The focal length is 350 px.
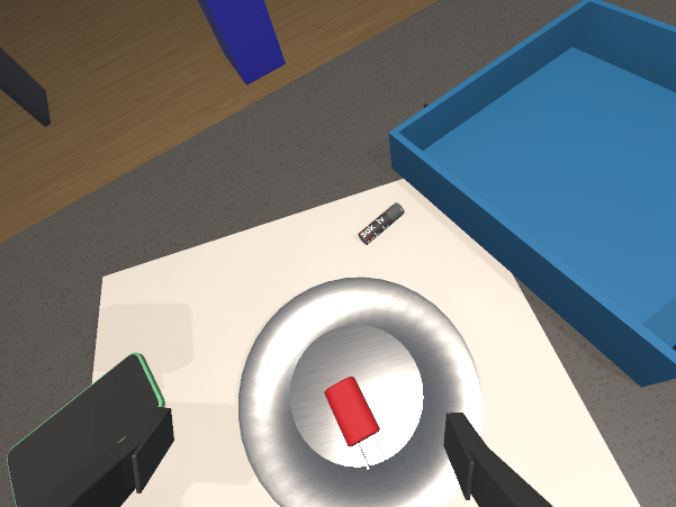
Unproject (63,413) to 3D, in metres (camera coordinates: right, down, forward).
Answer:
(-0.254, 0.148, 0.320)

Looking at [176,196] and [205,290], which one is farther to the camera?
[176,196]

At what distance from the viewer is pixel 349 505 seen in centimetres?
24.3

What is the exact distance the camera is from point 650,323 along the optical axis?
0.885ft

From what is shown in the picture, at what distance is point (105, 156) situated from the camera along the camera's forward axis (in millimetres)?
1524

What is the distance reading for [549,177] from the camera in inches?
13.62

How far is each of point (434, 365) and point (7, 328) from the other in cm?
46.3

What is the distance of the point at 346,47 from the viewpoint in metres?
1.545

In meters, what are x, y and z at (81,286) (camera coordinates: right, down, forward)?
(-0.293, 0.038, 0.400)

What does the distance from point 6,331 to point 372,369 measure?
41.4 cm

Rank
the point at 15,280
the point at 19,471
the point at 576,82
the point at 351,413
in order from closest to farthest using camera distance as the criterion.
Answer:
1. the point at 351,413
2. the point at 19,471
3. the point at 576,82
4. the point at 15,280

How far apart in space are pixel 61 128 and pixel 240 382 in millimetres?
1990

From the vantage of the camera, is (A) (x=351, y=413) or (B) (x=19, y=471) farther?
(B) (x=19, y=471)

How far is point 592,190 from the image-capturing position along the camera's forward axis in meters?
0.331

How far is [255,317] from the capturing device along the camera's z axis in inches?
13.31

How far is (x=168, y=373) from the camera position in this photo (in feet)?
1.075

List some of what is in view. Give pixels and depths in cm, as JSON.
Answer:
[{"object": "battery", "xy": [381, 223], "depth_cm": 34.5}, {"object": "plate", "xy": [396, 386], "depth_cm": 28.1}, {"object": "plug", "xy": [352, 414], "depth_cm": 26.1}, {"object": "phone", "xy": [82, 429], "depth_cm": 30.9}, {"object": "bin", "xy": [598, 180], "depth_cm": 33.4}]

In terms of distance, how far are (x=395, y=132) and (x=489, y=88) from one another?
0.411 feet
